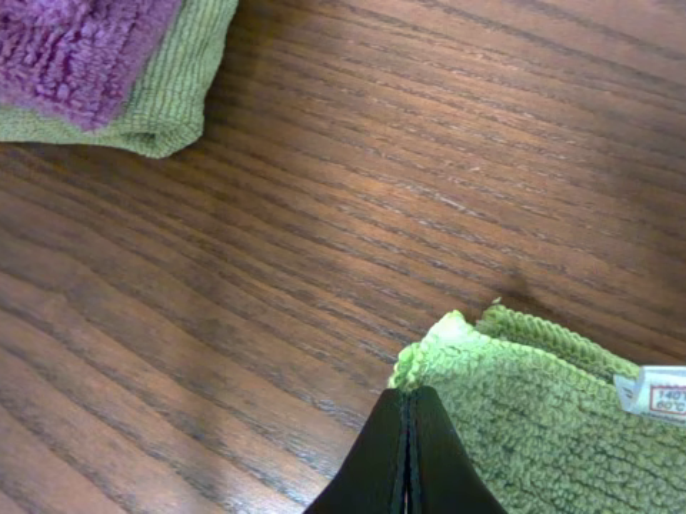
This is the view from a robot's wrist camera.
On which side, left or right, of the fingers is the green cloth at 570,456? right
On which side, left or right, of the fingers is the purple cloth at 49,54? left
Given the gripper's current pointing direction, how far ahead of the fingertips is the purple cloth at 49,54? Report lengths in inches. 1.6
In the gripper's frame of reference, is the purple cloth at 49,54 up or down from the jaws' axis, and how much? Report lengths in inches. up by 2.7
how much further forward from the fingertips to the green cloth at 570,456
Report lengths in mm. 6
